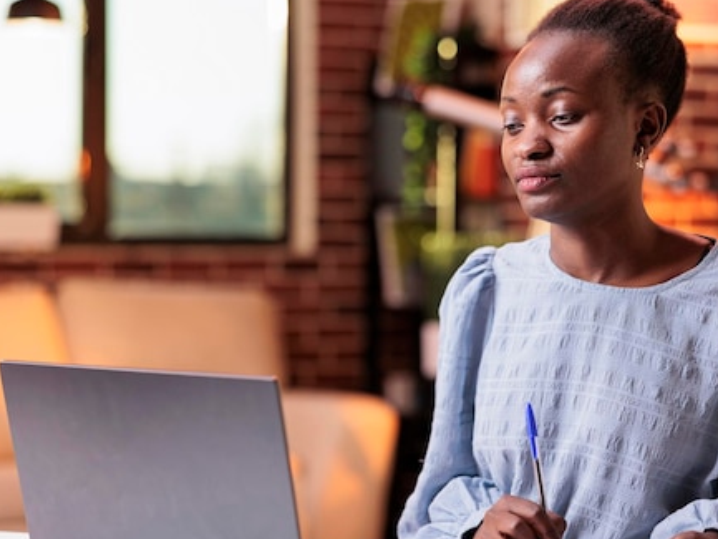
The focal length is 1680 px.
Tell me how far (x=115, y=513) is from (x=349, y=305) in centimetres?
430

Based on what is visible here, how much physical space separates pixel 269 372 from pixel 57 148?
3.48 ft

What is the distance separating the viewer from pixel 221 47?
5.78 metres

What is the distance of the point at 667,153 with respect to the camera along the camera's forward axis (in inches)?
173

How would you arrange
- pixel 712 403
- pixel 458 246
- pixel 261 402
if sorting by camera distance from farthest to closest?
pixel 458 246
pixel 712 403
pixel 261 402

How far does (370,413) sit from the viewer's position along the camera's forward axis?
482 cm

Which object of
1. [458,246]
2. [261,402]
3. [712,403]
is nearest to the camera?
[261,402]

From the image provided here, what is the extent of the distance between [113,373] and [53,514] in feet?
0.68

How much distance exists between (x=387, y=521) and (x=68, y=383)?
139 inches

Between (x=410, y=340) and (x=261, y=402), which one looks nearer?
(x=261, y=402)

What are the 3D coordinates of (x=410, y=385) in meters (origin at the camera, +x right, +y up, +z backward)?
(0.17, -0.39, -5.56)

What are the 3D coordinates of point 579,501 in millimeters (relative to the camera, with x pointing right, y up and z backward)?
(235, -248, -1792)

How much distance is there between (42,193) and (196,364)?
80cm

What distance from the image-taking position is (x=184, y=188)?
5791 mm

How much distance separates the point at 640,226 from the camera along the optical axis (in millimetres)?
1834

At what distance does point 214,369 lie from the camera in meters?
5.24

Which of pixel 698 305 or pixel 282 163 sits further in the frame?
pixel 282 163

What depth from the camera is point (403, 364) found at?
5.85 meters

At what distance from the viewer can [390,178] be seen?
578cm

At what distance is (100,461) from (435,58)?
3.97 meters

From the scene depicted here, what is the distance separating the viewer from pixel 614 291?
1.84m

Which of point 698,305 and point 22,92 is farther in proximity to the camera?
point 22,92

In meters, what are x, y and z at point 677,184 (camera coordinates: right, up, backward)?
(0.83, 0.22, -4.38)
